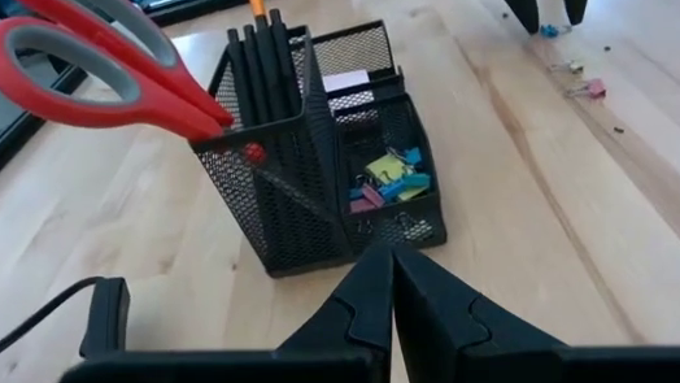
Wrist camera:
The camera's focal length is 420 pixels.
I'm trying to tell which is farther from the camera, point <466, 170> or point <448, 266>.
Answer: point <466, 170>
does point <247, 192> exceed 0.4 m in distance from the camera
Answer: no
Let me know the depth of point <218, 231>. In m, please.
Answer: 0.297 m
